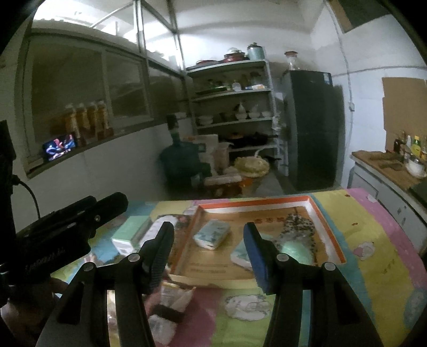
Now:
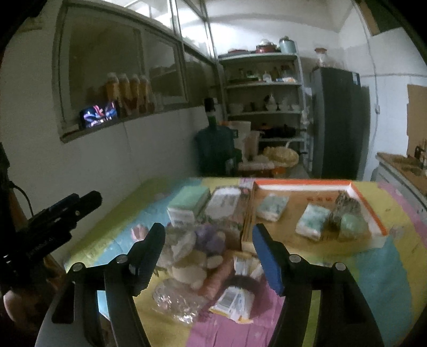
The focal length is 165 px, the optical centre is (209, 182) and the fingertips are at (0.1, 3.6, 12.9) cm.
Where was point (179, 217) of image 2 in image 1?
[123, 247]
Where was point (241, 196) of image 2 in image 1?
[177, 225]
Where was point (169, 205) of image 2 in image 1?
[113, 237]
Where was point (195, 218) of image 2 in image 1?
[134, 248]
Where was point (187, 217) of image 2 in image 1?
[128, 247]
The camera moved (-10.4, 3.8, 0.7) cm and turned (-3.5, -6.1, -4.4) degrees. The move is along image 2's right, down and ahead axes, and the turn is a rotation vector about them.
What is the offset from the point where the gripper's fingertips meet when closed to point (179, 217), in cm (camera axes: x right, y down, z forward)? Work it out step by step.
Match in image 1: (123, 247)
Lens distortion: too large to triangulate
Depth ≈ 32.3 cm
Right of the camera ≈ -6.0 cm
Down from the camera ≈ 7.1 cm
Offset = (right, down, depth) - fingertips = (-6.0, 7.1, 32.3) - (0.1, 3.6, 12.9) = (-6.1, 3.5, 19.4) cm
If I closed now, would that point be between the fingertips? no
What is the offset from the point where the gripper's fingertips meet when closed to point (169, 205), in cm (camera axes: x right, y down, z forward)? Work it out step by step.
Match in image 1: (113, 237)
Lens distortion: too large to triangulate
Depth ≈ 32.9 cm
Right of the camera ≈ -8.2 cm
Down from the camera ≈ 4.8 cm
Offset = (right, down, depth) - fingertips = (-8.2, 4.8, 32.9) - (0.1, 3.6, 12.9) = (-8.3, 1.2, 20.0) cm
If I closed now, would that point be between the fingertips? no
